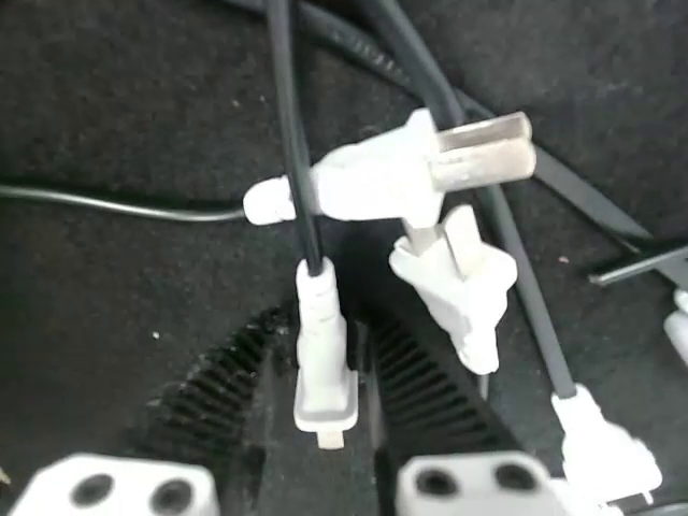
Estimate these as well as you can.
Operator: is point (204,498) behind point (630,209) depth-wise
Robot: Nope
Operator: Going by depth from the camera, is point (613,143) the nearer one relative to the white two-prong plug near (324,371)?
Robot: Yep
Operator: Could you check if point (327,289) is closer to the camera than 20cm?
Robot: Yep
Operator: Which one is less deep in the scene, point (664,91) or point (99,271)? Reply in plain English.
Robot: Point (664,91), it seems.
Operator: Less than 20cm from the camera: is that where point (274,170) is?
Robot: Yep
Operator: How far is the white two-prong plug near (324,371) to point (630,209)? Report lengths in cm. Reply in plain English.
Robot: Straight line: 7.5cm.
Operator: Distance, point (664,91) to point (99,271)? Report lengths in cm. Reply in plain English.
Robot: That's roughly 12.3cm.
